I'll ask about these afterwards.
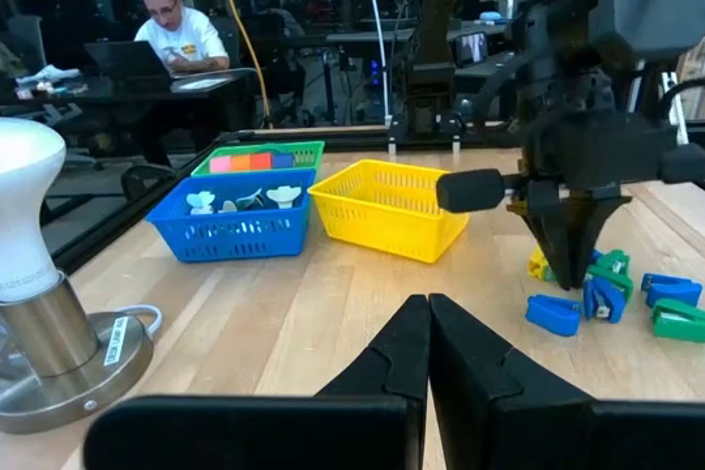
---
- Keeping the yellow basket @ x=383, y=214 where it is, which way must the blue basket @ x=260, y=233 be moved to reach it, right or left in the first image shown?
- Right
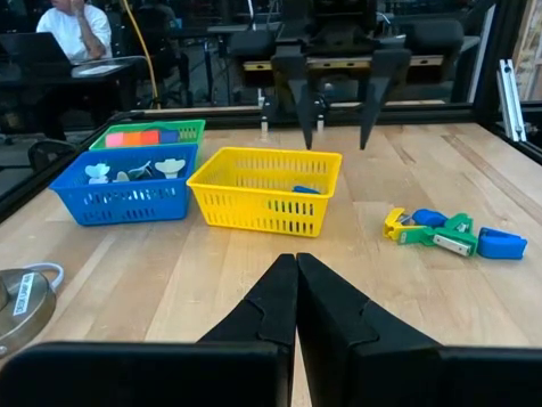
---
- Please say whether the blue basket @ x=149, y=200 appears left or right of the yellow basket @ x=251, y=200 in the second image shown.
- Left
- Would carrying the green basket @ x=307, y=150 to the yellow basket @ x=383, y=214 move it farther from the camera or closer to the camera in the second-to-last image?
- Closer
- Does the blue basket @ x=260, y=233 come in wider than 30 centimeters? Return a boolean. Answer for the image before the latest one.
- False
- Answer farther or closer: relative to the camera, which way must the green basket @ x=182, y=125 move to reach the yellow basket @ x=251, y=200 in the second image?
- Closer
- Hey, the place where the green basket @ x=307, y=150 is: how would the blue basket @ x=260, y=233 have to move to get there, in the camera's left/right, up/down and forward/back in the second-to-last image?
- Right by 1.3 centimeters, up by 11.7 centimeters and forward by 17.9 centimeters
